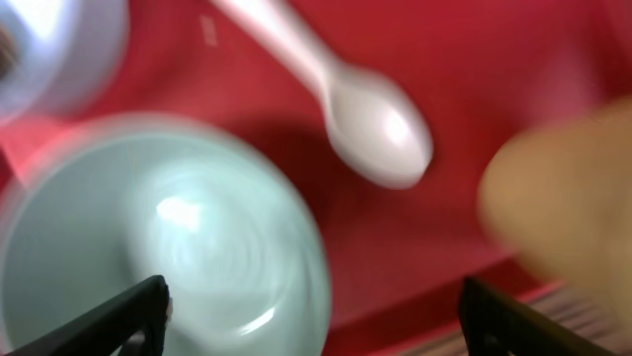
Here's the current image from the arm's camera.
**Determine if the red tray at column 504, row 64 is positioned left of the end effector.**
No

**How far is the white spoon from the end of the gripper fingers in cm?**
7.5 cm

**How far to go forward till I'm level with the red tray in cm?**
8.2 cm

**Which direction, up or down in its own view, must the hand go to point right at the red tray?**
Up

